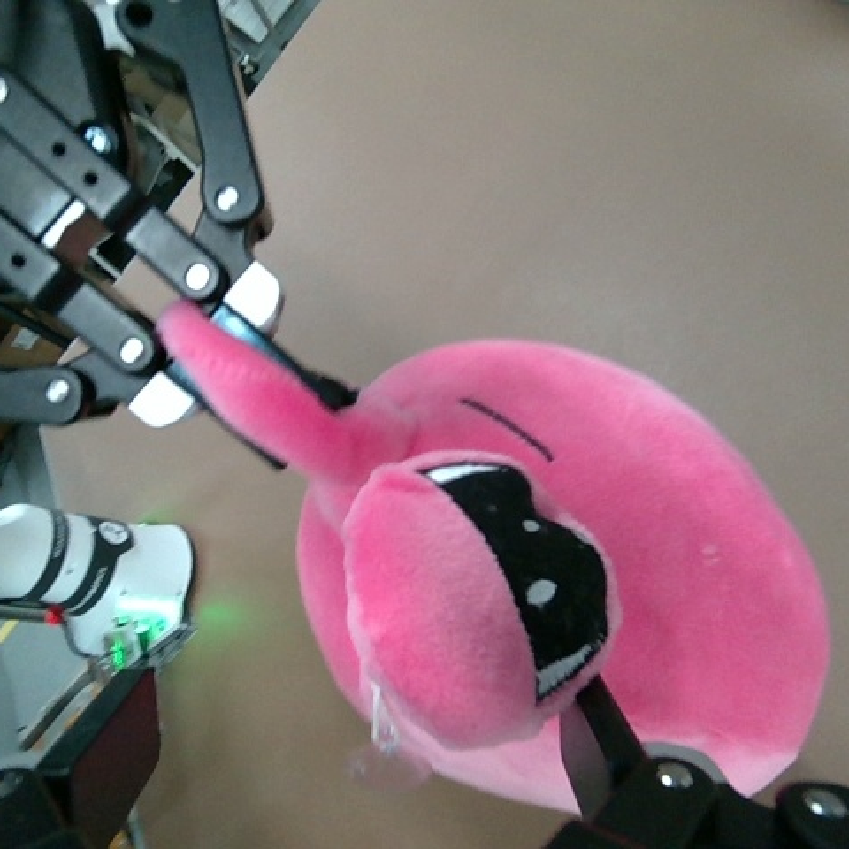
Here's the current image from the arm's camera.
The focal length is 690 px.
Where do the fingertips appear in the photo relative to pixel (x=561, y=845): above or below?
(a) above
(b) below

a

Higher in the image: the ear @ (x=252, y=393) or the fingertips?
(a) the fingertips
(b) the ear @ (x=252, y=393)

b

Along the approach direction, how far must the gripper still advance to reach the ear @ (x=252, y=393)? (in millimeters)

6 millimeters

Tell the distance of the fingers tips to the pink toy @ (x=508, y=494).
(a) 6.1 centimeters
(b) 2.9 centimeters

a

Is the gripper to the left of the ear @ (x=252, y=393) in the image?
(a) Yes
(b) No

b

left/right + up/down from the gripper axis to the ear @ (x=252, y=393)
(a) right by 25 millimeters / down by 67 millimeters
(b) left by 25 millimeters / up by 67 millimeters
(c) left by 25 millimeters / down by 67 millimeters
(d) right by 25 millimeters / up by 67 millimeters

b

